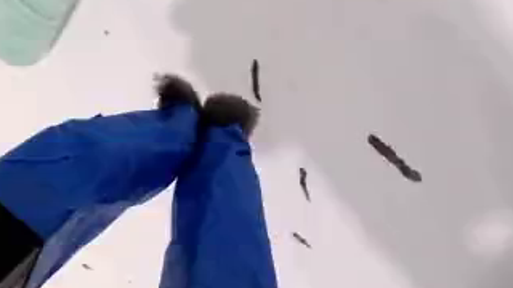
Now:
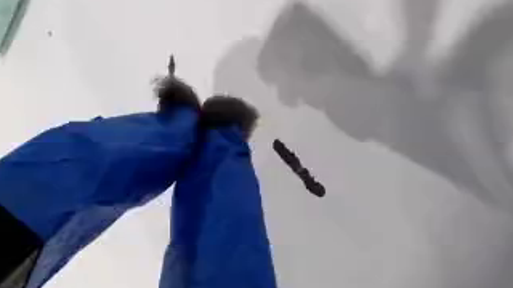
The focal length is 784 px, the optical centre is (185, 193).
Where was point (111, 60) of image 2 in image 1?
[181, 57]
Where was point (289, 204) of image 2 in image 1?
[374, 179]
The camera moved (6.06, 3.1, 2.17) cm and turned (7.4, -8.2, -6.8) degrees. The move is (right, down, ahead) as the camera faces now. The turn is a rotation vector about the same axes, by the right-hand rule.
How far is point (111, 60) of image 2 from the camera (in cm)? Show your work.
Match in image 1: (181, 57)
Lens distortion: small
Without the rotation = (181, 57) rotated by (-7.4, 8.2, 6.8) degrees = (303, 166)
Shift in x = 303 - 111 = 192 px
Pixels from centre = 303 - 185 = 118 px
Depth = (focal length * move right - pixels from centre * move ahead) / shift = (784 * 6.06 - 118 * 2.17) / 192 = (4751.04 - 256.06) / 192 = 4494.98 / 192 = 23.4 cm
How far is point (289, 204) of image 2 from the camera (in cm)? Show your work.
Match in image 1: (374, 179)
Lens distortion: small
Without the rotation = (374, 179) rotated by (-7.4, 8.2, 6.8) degrees = (494, 313)
Shift in x = 494 - 289 = 205 px
Pixels from centre = 494 - 185 = 309 px
Depth = (focal length * move right - pixels from centre * move ahead) / shift = (784 * 6.06 - 309 * 2.17) / 205 = (4751.04 - 670.53) / 205 = 4080.51 / 205 = 19.9 cm
